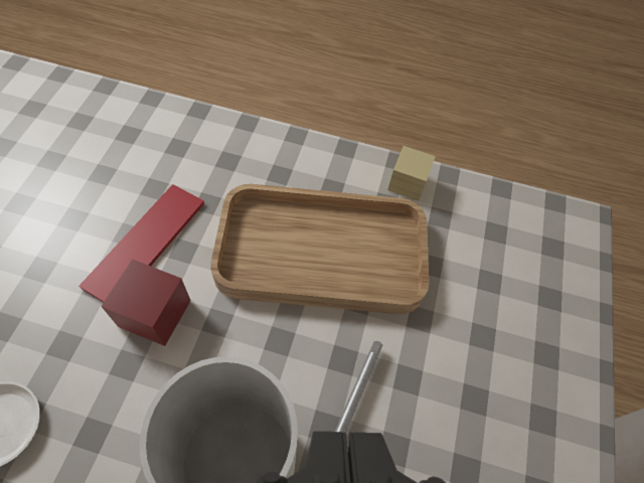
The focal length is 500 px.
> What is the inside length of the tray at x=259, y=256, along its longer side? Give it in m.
around 0.161 m
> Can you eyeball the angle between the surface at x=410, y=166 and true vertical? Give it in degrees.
around 90°
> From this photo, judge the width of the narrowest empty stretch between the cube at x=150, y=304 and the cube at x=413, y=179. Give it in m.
around 0.198 m
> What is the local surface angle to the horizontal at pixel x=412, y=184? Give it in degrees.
around 90°
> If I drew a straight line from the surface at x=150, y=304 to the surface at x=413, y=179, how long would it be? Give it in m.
around 0.236 m
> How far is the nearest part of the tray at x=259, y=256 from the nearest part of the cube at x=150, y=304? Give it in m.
around 0.022 m
